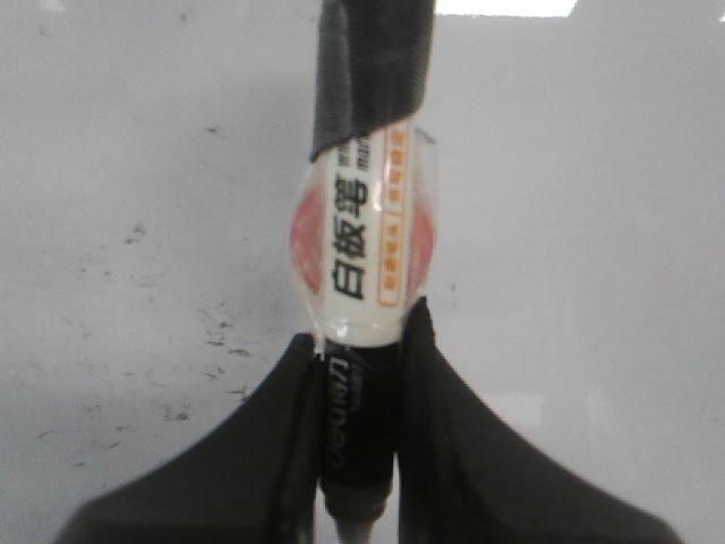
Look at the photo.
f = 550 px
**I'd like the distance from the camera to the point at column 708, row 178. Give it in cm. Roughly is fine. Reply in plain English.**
In this image, the depth of the point at column 708, row 178 is roughly 17 cm.

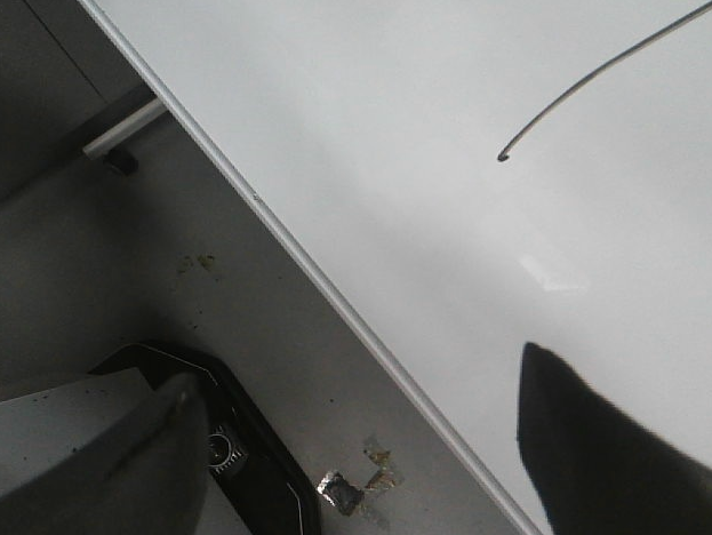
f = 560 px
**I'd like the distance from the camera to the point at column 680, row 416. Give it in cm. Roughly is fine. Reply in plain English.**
In this image, the depth of the point at column 680, row 416 is roughly 29 cm.

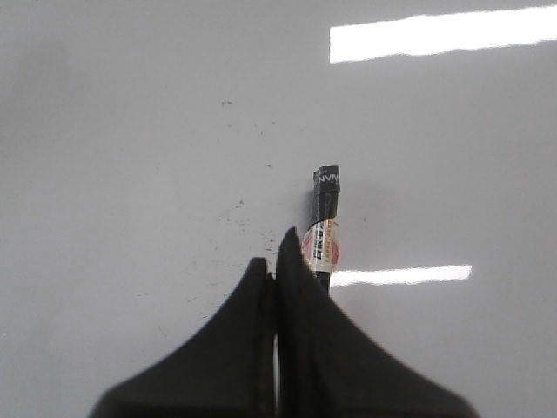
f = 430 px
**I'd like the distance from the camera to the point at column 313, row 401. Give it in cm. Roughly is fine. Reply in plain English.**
In this image, the depth of the point at column 313, row 401 is roughly 7 cm.

